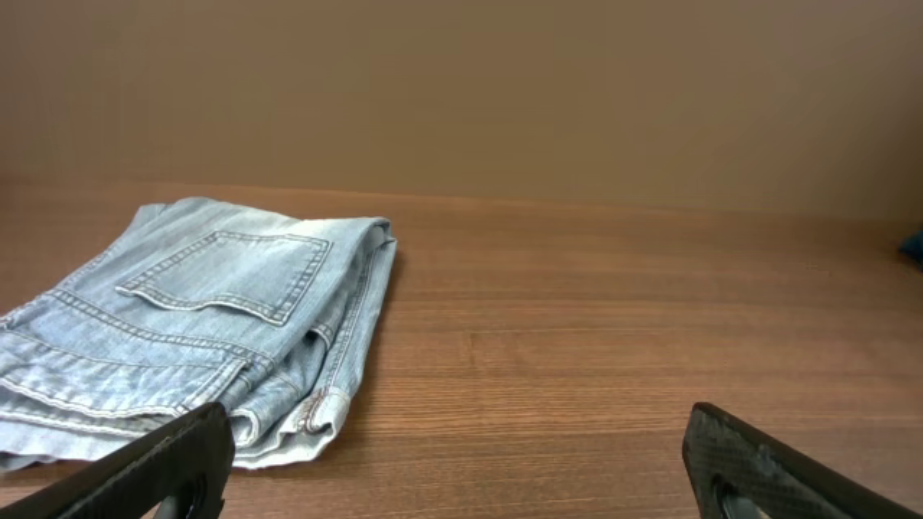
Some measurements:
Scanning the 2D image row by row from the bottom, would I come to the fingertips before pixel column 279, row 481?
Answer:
No.
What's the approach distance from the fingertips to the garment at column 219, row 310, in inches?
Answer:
Approximately 8.5in.
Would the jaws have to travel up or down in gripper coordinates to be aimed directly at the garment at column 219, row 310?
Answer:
It's down in the gripper's frame.
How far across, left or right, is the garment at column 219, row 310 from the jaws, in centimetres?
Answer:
Looks like 17.5cm left.
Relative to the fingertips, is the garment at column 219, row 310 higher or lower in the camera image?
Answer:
The garment at column 219, row 310 is higher in the camera image.
